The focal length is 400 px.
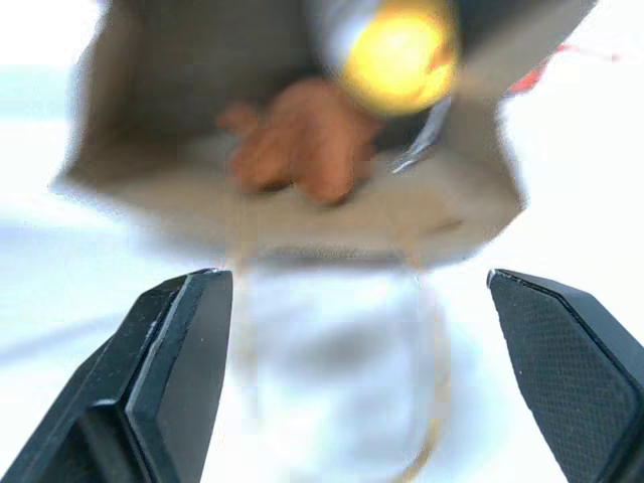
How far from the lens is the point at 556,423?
0.247 ft

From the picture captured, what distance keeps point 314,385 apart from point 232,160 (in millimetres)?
117

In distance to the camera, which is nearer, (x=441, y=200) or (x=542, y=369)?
(x=542, y=369)

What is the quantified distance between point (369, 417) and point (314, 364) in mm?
32

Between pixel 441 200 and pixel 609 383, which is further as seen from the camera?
pixel 441 200

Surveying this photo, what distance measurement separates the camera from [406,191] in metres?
0.211

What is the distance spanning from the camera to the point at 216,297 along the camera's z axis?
0.284 ft

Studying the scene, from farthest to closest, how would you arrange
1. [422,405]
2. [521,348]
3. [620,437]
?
[422,405], [521,348], [620,437]

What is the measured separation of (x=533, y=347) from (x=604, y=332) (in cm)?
1.8

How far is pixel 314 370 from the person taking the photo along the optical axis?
0.586 feet

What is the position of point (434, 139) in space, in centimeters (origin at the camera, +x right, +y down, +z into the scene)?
(6.7, -5.8, 22.5)

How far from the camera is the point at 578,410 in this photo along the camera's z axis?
0.069 metres

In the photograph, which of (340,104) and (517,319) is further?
(340,104)

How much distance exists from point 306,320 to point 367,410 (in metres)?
0.049

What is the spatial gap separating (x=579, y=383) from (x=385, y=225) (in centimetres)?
12.8

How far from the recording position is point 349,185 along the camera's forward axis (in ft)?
0.619

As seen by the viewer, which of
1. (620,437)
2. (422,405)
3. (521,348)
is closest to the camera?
(620,437)

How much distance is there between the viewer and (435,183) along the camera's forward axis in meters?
0.213

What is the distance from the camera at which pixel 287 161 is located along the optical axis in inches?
7.57

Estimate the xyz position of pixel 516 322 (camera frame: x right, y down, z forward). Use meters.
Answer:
(0.046, 0.019, 0.091)

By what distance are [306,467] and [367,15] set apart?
19.3cm

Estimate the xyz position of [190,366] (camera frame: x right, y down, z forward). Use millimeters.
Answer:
(-22, 22, 68)

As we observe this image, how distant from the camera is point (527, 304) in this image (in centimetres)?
8.6
